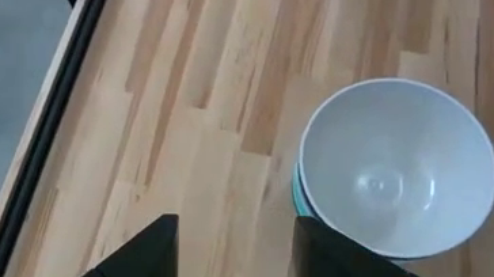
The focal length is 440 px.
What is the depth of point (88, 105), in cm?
57.8
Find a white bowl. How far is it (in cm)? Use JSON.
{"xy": [398, 158], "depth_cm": 38.6}
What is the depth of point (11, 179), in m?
0.538
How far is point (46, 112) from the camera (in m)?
0.568
